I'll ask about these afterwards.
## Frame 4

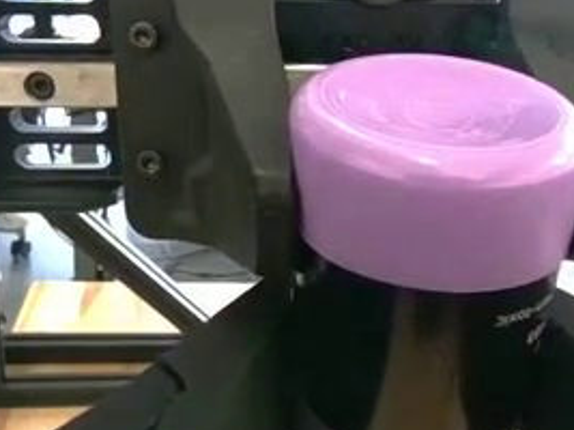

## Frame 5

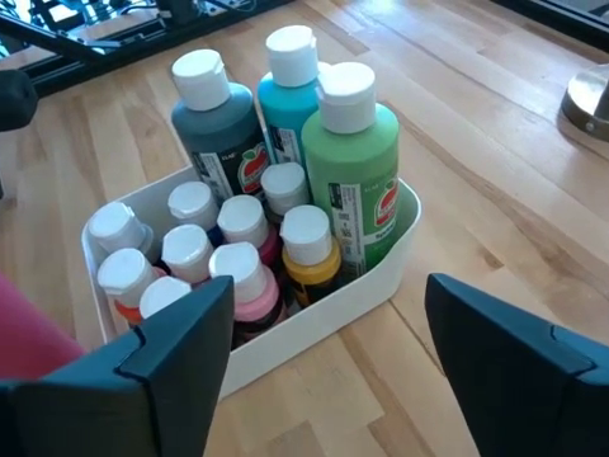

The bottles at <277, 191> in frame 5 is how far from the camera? 0.242 m
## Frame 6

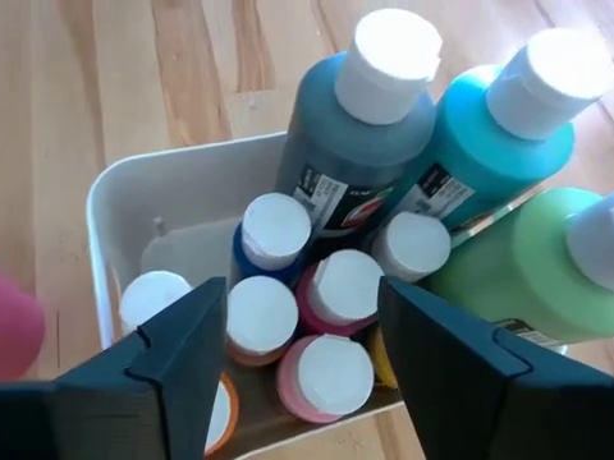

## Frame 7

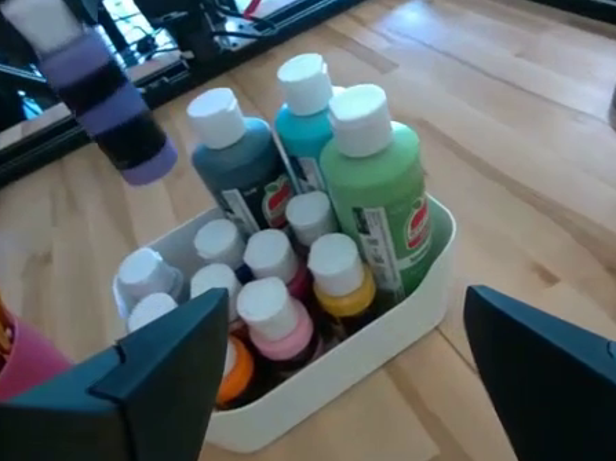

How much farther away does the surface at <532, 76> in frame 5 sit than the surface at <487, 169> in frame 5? 0.071 m
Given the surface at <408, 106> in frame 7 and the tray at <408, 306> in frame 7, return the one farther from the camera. the surface at <408, 106> in frame 7
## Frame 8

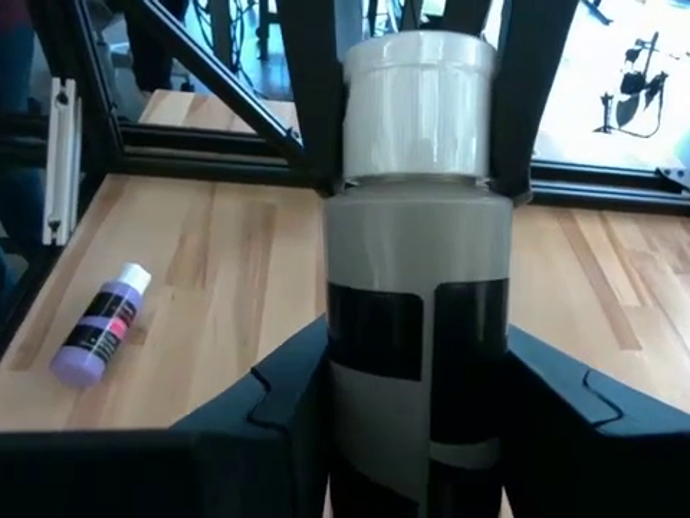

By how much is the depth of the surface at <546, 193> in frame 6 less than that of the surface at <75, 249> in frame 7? 0.327 m
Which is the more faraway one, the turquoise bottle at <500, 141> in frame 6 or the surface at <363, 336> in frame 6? the surface at <363, 336> in frame 6
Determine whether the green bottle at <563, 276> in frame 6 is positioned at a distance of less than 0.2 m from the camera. yes
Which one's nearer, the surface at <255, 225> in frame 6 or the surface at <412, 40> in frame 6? the surface at <412, 40> in frame 6
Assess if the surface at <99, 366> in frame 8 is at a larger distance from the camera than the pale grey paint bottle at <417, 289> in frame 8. yes
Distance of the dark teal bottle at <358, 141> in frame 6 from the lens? 0.139 m
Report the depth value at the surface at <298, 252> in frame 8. 0.467 m
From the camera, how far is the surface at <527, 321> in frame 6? 0.144 m
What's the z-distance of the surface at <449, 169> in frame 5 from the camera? 0.370 m
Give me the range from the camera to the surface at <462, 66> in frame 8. 0.070 m
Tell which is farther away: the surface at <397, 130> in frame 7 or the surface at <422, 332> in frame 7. the surface at <422, 332> in frame 7
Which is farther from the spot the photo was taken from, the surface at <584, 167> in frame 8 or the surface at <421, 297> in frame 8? the surface at <584, 167> in frame 8
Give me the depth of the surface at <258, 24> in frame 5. 0.603 m
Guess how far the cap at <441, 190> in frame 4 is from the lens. 0.068 m
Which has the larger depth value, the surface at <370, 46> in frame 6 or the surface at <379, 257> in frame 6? the surface at <379, 257> in frame 6
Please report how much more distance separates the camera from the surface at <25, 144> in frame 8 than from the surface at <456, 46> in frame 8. 0.450 m
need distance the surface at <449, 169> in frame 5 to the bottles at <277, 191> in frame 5 0.196 m
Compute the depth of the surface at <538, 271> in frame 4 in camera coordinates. 0.075 m
